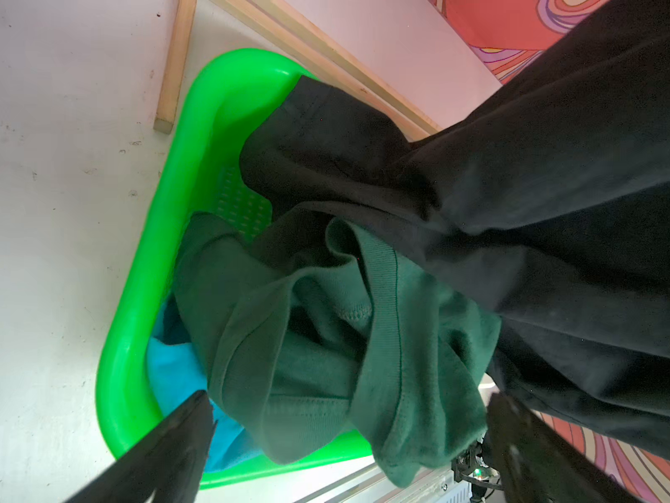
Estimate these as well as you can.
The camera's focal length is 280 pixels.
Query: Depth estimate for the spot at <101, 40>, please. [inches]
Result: The depth is 8.6 in.
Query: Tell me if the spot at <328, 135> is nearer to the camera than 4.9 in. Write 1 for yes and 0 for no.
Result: 0
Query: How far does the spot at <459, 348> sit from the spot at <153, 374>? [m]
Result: Around 0.171 m, point to point.
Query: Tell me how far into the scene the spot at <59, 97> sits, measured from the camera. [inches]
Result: It's 8.0 in away.
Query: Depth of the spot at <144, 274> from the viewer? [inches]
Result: Around 5.9 in.
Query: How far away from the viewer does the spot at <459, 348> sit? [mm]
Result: I'd say 158 mm.
